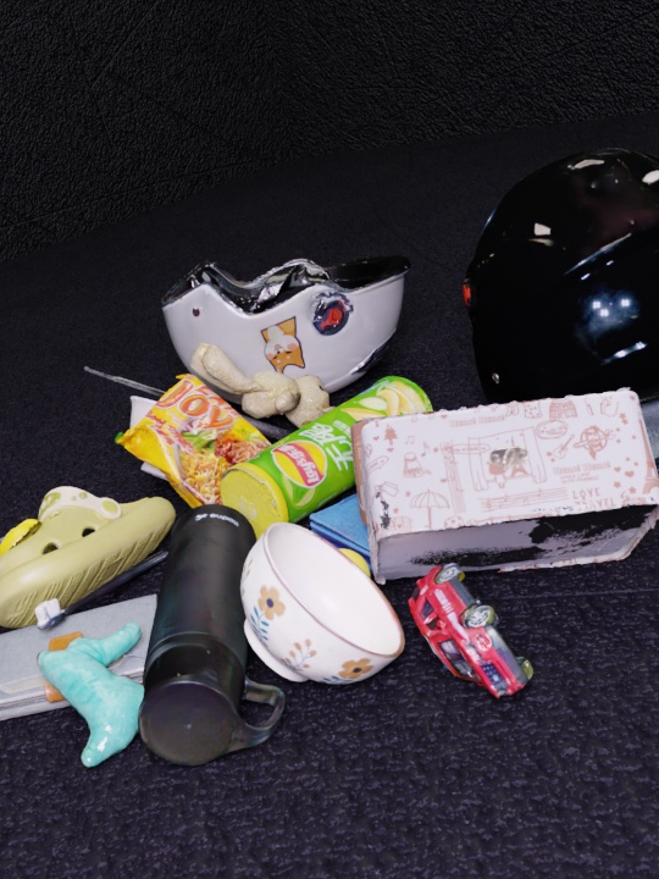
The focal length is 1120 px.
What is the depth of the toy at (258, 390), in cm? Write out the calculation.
Edge pixels: (189, 364), (329, 409)
Real size parallel to the image plane ≈ 14.9 cm
Size in the image = √((329 − 189)² + (409 − 364)²) = 147 px
Distance from the camera = focal length × real size / size in the image = 1120 × 14.9 / 147 = 113.5 cm
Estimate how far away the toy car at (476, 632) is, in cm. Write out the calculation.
Edge pixels: (419, 578), (514, 693)
Real size parallel to the image plane ≈ 9.1 cm
Size in the image = √((514 − 419)² + (693 − 578)²) = 149 px
Distance from the camera = focal length × real size / size in the image = 1120 × 9.1 / 149 = 68.4 cm
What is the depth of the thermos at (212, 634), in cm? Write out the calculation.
Edge pixels: (207, 504), (207, 763)
Real size parallel to the image plane ≈ 17.7 cm
Size in the image = 763 − 504 = 259 px
Distance from the camera = focal length × real size / size in the image = 1120 × 17.7 / 259 = 76.5 cm
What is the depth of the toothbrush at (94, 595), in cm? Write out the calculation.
Edge pixels: (37, 617), (167, 551)
Real size parallel to the image plane ≈ 11.5 cm
Size in the image = √((167 − 37)² + (617 − 551)²) = 146 px
Distance from the camera = focal length × real size / size in the image = 1120 × 11.5 / 146 = 88.2 cm
